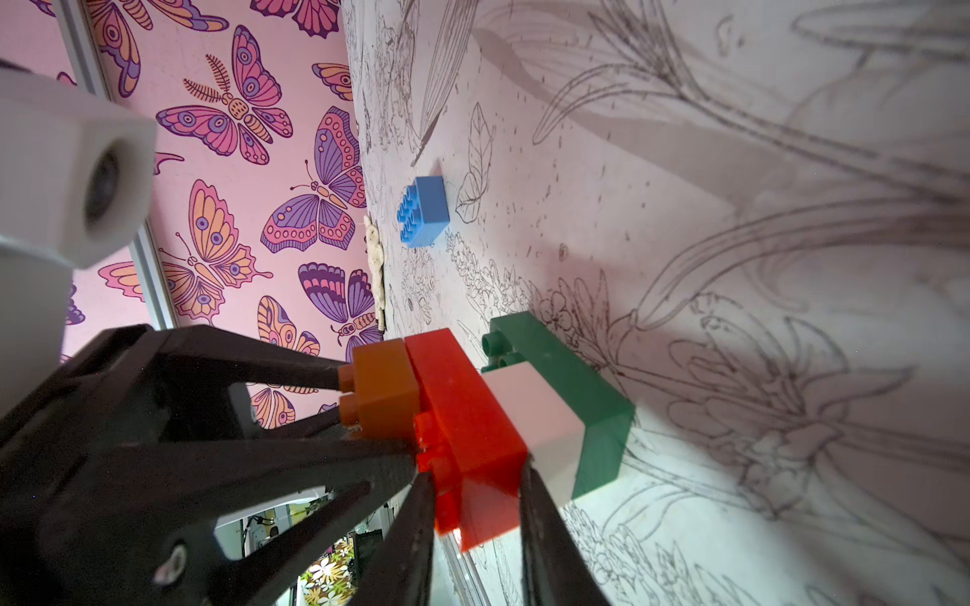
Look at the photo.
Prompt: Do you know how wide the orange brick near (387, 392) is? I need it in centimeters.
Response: 2.1 cm

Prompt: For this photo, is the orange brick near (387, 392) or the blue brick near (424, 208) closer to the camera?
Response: The orange brick

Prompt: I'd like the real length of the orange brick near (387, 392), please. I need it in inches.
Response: 1.3 in

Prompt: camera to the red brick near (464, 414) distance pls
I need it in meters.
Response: 0.100 m

